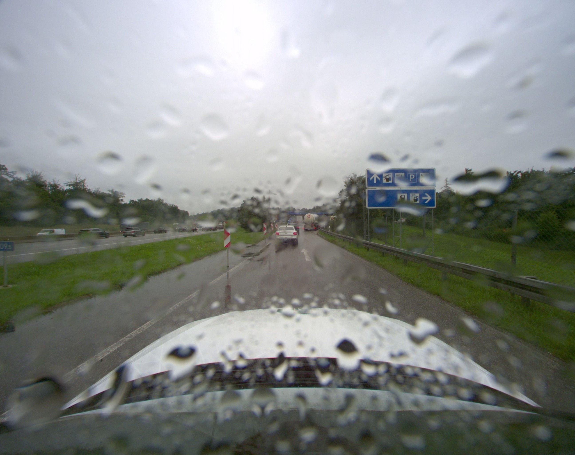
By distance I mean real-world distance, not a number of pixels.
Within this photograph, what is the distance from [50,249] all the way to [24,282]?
3.39ft

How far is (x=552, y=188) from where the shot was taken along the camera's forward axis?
183 feet

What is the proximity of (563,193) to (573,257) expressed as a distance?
109ft

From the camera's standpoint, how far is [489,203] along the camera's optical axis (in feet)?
249

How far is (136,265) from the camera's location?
8.51 m

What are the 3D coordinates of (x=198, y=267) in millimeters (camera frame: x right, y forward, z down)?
(-3460, 8002, 1523)

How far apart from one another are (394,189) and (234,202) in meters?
10.5

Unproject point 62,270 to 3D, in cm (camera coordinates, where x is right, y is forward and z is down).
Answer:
(-809, 759, 153)

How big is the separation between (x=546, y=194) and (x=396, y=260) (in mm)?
76431

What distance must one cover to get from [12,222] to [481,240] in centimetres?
12445

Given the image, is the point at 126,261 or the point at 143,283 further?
the point at 126,261

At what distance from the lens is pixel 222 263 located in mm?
8350

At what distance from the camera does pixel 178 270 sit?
28.6 ft

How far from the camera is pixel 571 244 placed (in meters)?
33.6

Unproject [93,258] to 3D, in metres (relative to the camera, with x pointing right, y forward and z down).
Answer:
(-8.88, 9.63, 1.42)

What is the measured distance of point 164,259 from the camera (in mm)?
9791

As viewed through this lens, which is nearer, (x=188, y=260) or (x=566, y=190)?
(x=188, y=260)

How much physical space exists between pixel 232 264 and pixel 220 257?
0.54m

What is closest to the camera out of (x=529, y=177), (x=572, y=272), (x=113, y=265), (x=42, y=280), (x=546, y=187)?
(x=42, y=280)

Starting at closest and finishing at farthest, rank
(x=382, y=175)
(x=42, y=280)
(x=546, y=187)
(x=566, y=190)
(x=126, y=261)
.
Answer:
1. (x=42, y=280)
2. (x=126, y=261)
3. (x=382, y=175)
4. (x=566, y=190)
5. (x=546, y=187)

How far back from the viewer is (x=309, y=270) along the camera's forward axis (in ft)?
23.9

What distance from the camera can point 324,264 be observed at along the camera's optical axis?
8485mm

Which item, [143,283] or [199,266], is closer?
[143,283]
